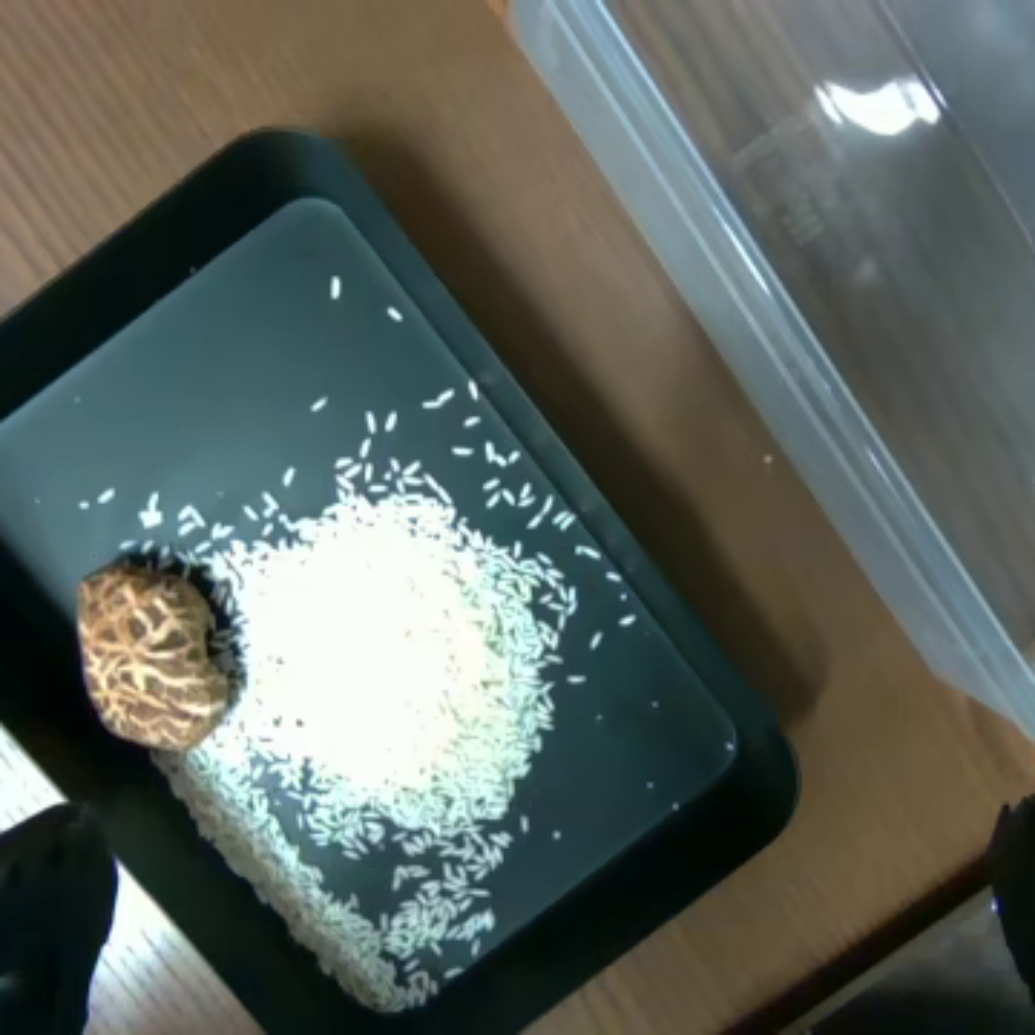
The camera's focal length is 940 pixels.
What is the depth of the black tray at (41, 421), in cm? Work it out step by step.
Real size ≈ 28.5 cm
Edges: (47, 285), (580, 981)
Size in the image = √((580 - 47)² + (981 - 285)²) = 877 px
Distance from the camera = focal length · real size / size in the image = 940 · 28.5 / 877 = 30.5 cm
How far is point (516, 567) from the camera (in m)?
0.33
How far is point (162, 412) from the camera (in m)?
0.31
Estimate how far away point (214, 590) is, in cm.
31.9
